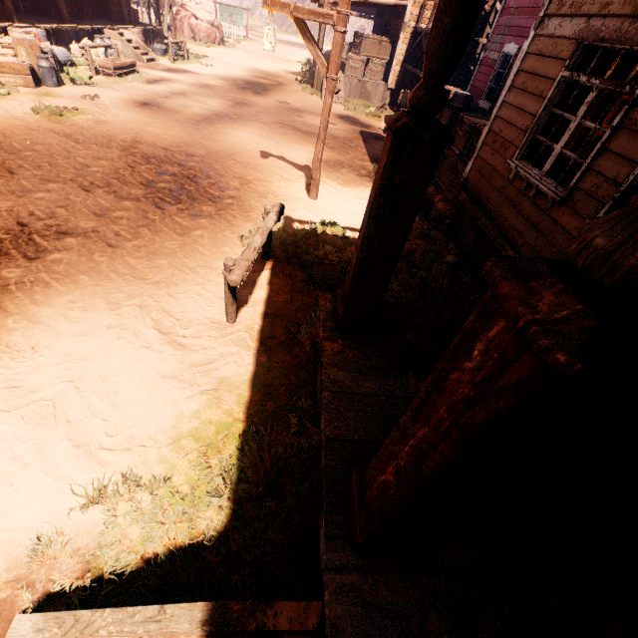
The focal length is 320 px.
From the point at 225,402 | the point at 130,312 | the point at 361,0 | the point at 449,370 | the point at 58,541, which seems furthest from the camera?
the point at 361,0

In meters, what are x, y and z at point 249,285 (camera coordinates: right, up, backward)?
(-1.02, 0.49, -4.71)

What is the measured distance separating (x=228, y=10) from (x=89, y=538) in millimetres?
41454

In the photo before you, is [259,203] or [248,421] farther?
[259,203]

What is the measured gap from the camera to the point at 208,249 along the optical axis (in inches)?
203

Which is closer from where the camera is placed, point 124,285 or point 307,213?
point 124,285

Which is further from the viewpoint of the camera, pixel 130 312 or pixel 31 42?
pixel 31 42

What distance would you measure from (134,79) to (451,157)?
12.1 metres

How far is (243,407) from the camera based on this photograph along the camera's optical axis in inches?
129

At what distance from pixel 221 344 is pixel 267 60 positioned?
27401 mm

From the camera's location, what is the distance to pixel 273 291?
468 centimetres

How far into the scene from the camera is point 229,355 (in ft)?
12.3

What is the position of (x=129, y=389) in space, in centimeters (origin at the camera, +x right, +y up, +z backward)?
(-190, -70, -319)

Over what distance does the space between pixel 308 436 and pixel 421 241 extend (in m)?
4.80

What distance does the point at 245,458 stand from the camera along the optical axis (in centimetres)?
269

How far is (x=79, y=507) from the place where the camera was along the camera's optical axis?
245 centimetres

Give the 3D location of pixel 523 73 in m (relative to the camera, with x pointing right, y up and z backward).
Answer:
(3.21, 3.85, -5.00)

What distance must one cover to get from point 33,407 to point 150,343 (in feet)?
3.72

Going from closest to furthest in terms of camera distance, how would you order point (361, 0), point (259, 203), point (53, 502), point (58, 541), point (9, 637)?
point (9, 637), point (58, 541), point (53, 502), point (259, 203), point (361, 0)

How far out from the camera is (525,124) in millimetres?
4809

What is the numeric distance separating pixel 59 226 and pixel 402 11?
757 inches

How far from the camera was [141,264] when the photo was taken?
4.61 metres

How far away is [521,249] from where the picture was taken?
4.60 meters
